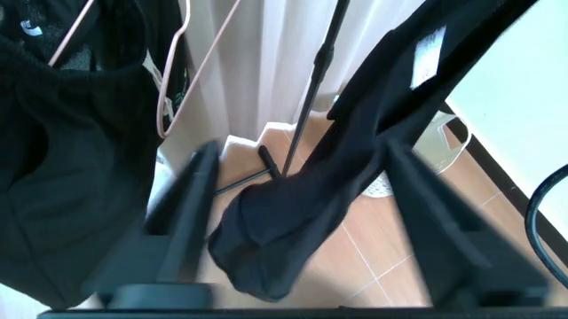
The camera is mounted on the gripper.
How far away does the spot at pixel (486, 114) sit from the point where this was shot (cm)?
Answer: 131.5 centimeters
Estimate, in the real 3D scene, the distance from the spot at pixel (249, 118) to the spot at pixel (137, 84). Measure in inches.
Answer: 32.5 inches
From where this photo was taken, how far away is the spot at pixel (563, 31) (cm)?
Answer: 97.7 centimeters
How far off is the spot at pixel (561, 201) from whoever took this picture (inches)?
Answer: 47.6 inches
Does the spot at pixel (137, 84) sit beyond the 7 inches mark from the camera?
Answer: yes
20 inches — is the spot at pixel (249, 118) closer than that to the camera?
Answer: no
